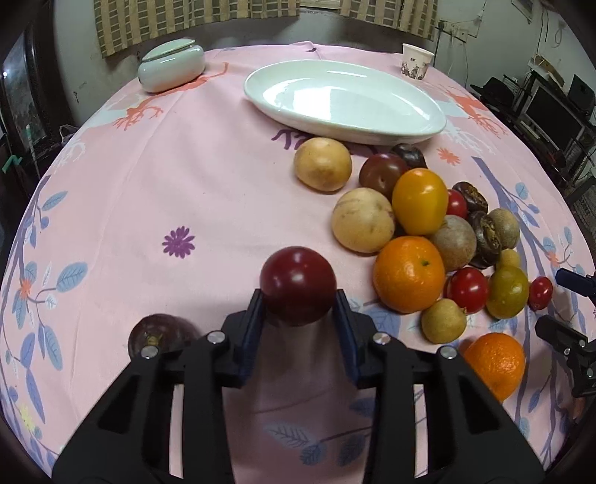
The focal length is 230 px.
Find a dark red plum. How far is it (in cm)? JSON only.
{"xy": [297, 285], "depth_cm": 10.1}
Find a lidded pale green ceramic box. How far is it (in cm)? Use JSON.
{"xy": [171, 64], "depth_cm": 27.0}
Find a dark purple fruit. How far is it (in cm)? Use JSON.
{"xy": [159, 333], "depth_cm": 9.5}
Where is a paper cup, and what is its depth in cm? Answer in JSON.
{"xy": [416, 61], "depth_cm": 32.5}
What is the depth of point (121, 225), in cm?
14.8
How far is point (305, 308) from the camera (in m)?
0.103
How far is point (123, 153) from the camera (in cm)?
19.7
